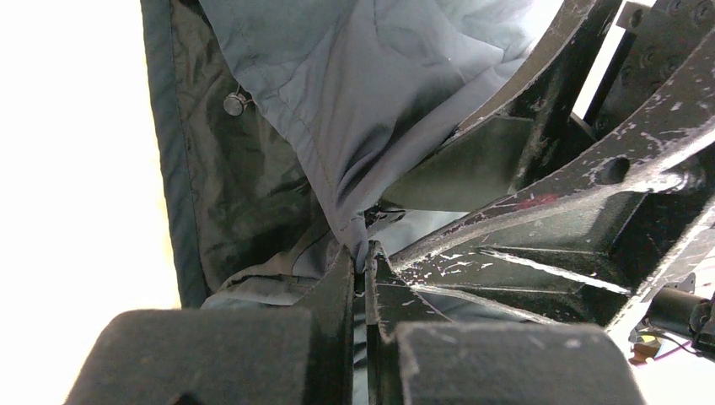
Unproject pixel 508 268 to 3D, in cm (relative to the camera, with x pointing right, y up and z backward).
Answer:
(5.3, -2.4, -13.3)

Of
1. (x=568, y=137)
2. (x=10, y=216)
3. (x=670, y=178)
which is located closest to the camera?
(x=670, y=178)

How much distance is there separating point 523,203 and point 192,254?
27.1 cm

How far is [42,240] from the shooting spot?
0.26m

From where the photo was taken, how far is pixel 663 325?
19.85 inches

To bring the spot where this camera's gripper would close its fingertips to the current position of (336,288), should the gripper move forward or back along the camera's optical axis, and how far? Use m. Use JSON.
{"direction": "back", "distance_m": 0.054}

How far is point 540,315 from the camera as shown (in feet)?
0.44

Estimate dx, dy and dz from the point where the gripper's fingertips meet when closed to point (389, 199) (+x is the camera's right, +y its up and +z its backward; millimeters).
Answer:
(12, 21, -16)

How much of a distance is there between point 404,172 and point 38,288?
28.9 cm

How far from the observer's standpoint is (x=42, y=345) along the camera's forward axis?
0.27 metres

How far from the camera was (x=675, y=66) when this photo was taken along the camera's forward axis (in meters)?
0.11

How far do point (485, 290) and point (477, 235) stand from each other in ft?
0.09

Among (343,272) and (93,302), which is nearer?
(343,272)

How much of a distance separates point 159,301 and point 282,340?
0.32m

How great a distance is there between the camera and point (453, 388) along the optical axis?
0.099 ft

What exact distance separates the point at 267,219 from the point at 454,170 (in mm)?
198

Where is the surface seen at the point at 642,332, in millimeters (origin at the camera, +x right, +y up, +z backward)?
(412, -192, -533)

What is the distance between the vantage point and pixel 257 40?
0.27m

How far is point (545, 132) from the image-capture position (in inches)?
5.97

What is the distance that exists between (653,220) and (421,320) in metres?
0.08

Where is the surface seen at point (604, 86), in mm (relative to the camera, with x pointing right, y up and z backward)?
(92, 44, -137)

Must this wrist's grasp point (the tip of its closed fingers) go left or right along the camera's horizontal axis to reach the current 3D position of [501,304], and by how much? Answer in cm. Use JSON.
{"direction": "right", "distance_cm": 5.1}

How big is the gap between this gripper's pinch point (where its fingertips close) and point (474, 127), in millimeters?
69

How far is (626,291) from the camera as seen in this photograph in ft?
0.39

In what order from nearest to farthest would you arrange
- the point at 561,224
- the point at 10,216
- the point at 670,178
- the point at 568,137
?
1. the point at 670,178
2. the point at 561,224
3. the point at 568,137
4. the point at 10,216

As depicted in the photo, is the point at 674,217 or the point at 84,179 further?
the point at 84,179

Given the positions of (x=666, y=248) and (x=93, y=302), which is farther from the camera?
(x=93, y=302)
